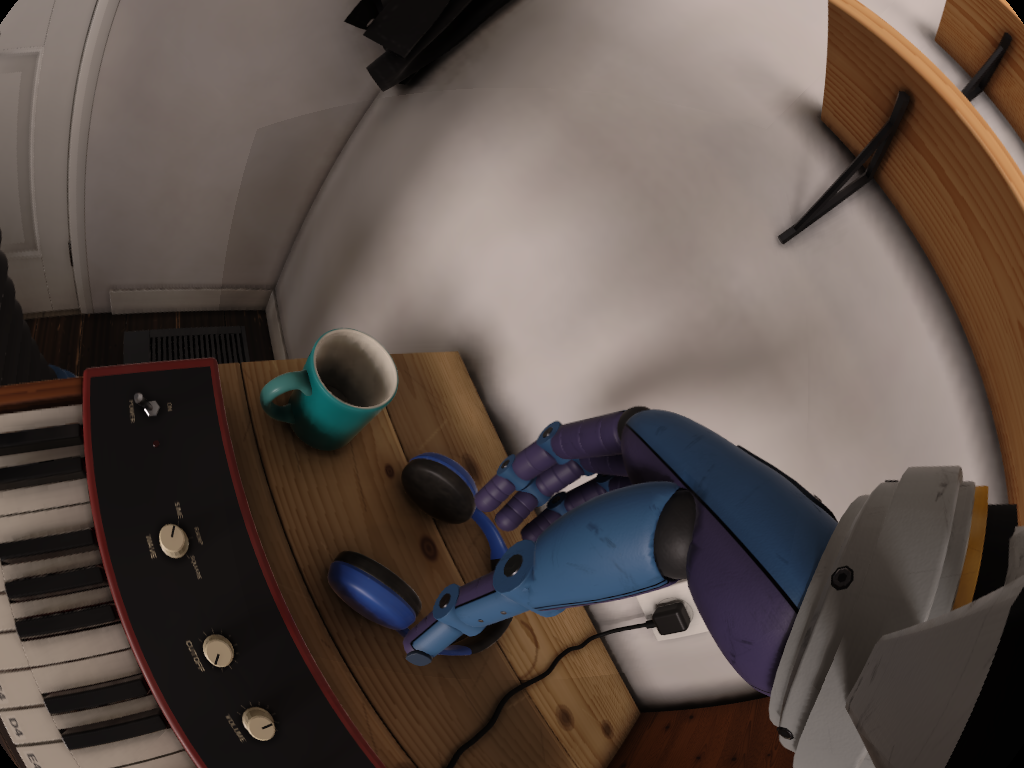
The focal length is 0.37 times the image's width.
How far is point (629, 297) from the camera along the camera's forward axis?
1.313ft

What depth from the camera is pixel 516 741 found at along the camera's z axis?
0.274m

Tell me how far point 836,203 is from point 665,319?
0.756ft

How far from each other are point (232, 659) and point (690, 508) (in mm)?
250

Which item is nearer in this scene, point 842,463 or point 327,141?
point 842,463

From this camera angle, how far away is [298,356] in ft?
3.206

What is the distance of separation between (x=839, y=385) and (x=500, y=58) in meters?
0.671

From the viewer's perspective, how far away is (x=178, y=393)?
191 mm

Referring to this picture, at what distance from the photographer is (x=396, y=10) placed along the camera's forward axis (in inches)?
15.02

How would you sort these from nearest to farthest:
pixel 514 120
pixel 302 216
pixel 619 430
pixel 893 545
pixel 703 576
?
pixel 893 545
pixel 703 576
pixel 619 430
pixel 514 120
pixel 302 216

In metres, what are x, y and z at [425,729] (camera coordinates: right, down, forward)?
(-0.078, 0.313, 0.234)

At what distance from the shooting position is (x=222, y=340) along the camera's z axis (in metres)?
0.919

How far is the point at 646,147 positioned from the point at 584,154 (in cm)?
8.3

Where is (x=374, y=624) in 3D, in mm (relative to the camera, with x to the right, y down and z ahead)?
(-121, 212, 271)

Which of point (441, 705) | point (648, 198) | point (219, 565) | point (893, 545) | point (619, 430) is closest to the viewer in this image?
point (893, 545)

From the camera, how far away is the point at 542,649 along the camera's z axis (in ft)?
1.211

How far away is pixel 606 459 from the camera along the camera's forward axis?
16.7 cm

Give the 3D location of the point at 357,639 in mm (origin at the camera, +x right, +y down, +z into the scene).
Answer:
(-132, 218, 252)

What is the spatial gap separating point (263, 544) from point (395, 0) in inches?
30.40

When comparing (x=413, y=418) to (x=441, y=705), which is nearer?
(x=441, y=705)

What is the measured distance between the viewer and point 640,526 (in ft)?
0.258

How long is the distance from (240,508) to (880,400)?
54.0 cm

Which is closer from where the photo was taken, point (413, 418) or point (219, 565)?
point (219, 565)
